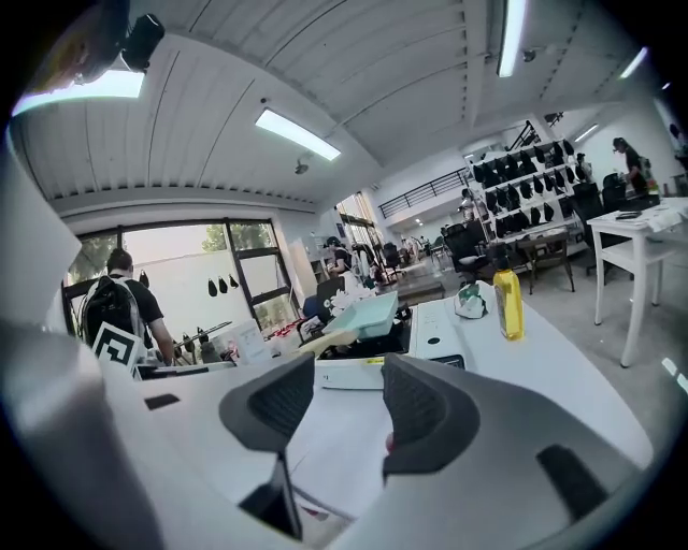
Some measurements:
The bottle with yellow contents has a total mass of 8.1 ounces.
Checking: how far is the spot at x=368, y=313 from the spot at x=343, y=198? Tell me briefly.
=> Around 3.7 meters.
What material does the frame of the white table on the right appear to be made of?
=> The frame of the white table appears to be made of painted metal or wood.
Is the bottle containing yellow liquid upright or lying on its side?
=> Upright
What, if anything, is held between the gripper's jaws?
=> Nothing
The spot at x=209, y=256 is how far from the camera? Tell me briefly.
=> Estimated at 2.2 meters.
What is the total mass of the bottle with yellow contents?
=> The total mass of the bottle is 8.1 ounces.
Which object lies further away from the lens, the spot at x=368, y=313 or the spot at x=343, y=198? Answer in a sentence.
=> The spot at x=343, y=198 is more distant.
